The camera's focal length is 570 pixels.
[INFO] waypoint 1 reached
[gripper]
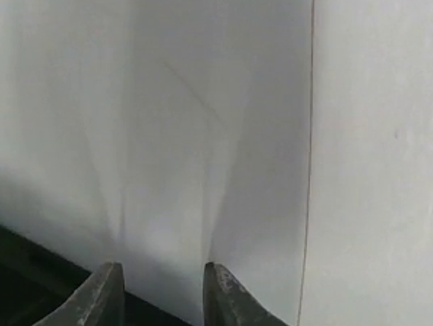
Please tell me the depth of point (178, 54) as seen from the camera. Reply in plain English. Along the camera's viewing axis, point (178, 54) is 147 mm out.
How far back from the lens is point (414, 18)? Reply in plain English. Point (414, 18) lies at roughly 137 mm from the camera.
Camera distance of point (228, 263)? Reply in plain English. In this image, the depth of point (228, 263) is roughly 158 mm.
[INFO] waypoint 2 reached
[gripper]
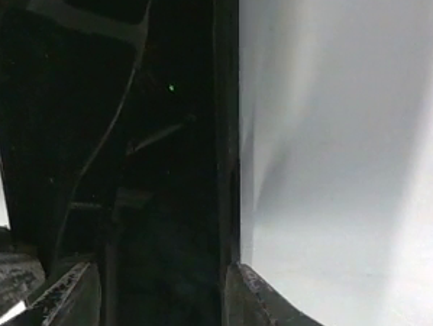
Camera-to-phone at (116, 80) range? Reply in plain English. The distance from the camera to the phone at (116, 80) is 148 mm.
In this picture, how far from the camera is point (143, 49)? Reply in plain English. Point (143, 49) appears at a camera distance of 145 mm.
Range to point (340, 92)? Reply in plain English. Point (340, 92) lies at roughly 145 mm from the camera.
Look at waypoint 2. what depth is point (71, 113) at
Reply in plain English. From where the picture was taken, point (71, 113) is about 152 mm away.
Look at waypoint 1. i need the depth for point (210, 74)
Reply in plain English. The z-distance from the camera to point (210, 74) is 147 mm.
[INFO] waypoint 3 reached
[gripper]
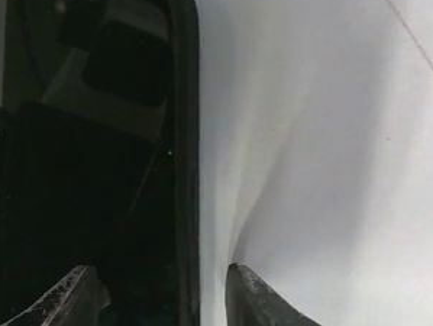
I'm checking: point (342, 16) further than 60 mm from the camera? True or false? True
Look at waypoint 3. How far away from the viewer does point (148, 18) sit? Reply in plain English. By my estimate, point (148, 18) is 129 mm from the camera.
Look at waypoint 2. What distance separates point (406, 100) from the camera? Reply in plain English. By my estimate, point (406, 100) is 140 mm from the camera.
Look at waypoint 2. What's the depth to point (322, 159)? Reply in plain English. From where the picture was taken, point (322, 159) is about 151 mm away.
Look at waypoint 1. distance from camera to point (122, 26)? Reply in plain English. The picture puts point (122, 26) at a depth of 147 mm.
